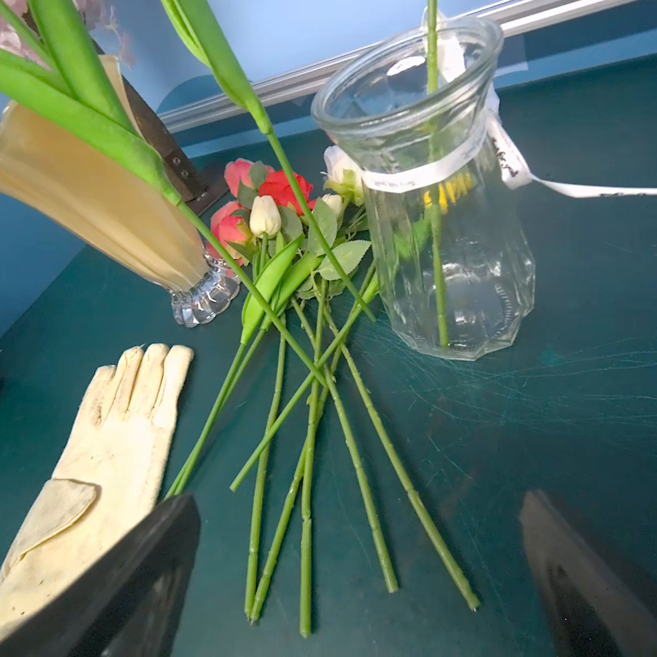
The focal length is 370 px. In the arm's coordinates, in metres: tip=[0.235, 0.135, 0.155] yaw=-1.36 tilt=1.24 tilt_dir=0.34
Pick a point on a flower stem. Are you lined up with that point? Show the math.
Flower stem: pixel (365, 393)
Where the gripper would land if lowered straight down: (452, 606)
Error right in the picture ~ -0.044 m
Error up in the picture ~ 0.126 m
Picture right, in the arm's axes = (cos(yaw), sin(yaw)) = (cos(-1.36), sin(-1.36)) = (0.209, -0.978)
Picture up, in the arm's axes = (-sin(yaw), cos(yaw)) = (0.978, 0.209)
Move = error right * picture right + error up * picture up = -0.044 * (0.209, -0.978) + 0.126 * (0.978, 0.209) = (0.114, 0.069) m
New position = tip + move = (0.235, 0.135) + (0.114, 0.069) = (0.349, 0.204) m
Length of the move = sqrt(0.114**2 + 0.069**2) = 0.133 m
Lined up (within 0.02 m)? 0.133 >= 0.02, so no
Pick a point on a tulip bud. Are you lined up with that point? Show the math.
Tulip bud: pixel (266, 222)
Where the gripper would land if lowered straight down: (452, 606)
Error right in the picture ~ -0.134 m
Error up in the picture ~ 0.312 m
Picture right, in the arm's axes = (cos(yaw), sin(yaw)) = (cos(-1.36), sin(-1.36)) = (0.209, -0.978)
Picture up, in the arm's axes = (-sin(yaw), cos(yaw)) = (0.978, 0.209)
Move = error right * picture right + error up * picture up = -0.134 * (0.209, -0.978) + 0.312 * (0.978, 0.209) = (0.277, 0.196) m
New position = tip + move = (0.235, 0.135) + (0.277, 0.196) = (0.512, 0.331) m
Length of the move = sqrt(0.277**2 + 0.196**2) = 0.339 m
Lined up (within 0.02 m)? 0.339 >= 0.02, so no
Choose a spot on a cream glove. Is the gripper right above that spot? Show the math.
Cream glove: pixel (98, 496)
Where the gripper would land if lowered straight down: (452, 606)
Error right in the picture ~ -0.293 m
Error up in the picture ~ 0.081 m
Picture right, in the arm's axes = (cos(yaw), sin(yaw)) = (cos(-1.36), sin(-1.36)) = (0.209, -0.978)
Picture up, in the arm's axes = (-sin(yaw), cos(yaw)) = (0.978, 0.209)
Move = error right * picture right + error up * picture up = -0.293 * (0.209, -0.978) + 0.081 * (0.978, 0.209) = (0.018, 0.303) m
New position = tip + move = (0.235, 0.135) + (0.018, 0.303) = (0.253, 0.438) m
Length of the move = sqrt(0.018**2 + 0.303**2) = 0.304 m
Lined up (within 0.02 m)? 0.304 >= 0.02, so no
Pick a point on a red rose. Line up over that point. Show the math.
Red rose: pixel (274, 188)
Where the gripper would land if lowered straight down: (452, 606)
Error right in the picture ~ -0.130 m
Error up in the picture ~ 0.364 m
Picture right, in the arm's axes = (cos(yaw), sin(yaw)) = (cos(-1.36), sin(-1.36)) = (0.209, -0.978)
Picture up, in the arm's axes = (-sin(yaw), cos(yaw)) = (0.978, 0.209)
Move = error right * picture right + error up * picture up = -0.130 * (0.209, -0.978) + 0.364 * (0.978, 0.209) = (0.329, 0.203) m
New position = tip + move = (0.235, 0.135) + (0.329, 0.203) = (0.564, 0.338) m
Length of the move = sqrt(0.329**2 + 0.203**2) = 0.387 m
Lined up before moving (within 0.02 m)? 0.387 >= 0.02, so no
